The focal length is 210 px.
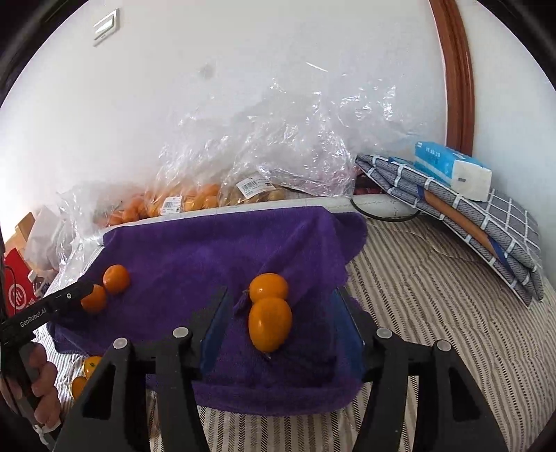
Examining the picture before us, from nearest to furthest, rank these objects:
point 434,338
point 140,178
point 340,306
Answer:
point 340,306 < point 434,338 < point 140,178

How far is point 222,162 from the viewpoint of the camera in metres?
0.362

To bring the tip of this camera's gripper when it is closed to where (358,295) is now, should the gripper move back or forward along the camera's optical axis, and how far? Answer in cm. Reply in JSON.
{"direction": "forward", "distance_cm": 5.8}

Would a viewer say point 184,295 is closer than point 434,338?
No

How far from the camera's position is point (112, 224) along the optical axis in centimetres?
31.9

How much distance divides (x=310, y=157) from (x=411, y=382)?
28.9 centimetres

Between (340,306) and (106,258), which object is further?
(106,258)

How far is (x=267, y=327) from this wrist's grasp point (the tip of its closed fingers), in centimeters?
2.9

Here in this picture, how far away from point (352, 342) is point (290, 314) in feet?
0.242

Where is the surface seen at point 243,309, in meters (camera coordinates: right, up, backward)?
(-0.034, -0.063, -0.178)

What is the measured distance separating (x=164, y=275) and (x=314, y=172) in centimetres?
23.5

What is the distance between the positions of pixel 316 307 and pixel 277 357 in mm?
54

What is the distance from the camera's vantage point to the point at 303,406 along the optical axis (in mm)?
95

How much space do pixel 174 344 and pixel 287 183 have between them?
254mm

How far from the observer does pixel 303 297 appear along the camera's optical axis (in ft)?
0.599

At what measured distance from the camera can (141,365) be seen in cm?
5.9

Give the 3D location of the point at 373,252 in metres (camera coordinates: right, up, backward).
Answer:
(0.105, -0.018, -0.230)

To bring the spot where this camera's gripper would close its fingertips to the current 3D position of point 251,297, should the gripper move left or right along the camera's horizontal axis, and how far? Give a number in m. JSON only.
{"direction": "left", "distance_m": 0.028}

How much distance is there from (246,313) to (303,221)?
0.121 metres

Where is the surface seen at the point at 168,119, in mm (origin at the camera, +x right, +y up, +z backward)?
(-233, 241, -347)

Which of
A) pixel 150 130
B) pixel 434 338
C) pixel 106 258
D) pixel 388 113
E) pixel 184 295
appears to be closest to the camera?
pixel 434 338

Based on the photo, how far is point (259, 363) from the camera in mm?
138

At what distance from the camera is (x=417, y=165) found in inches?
13.49

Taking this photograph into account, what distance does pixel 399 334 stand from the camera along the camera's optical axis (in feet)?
0.477

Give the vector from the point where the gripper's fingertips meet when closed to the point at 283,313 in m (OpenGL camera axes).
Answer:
(0.000, -0.017, -0.015)

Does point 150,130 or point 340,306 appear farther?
point 150,130

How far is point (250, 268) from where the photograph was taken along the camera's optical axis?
0.219m
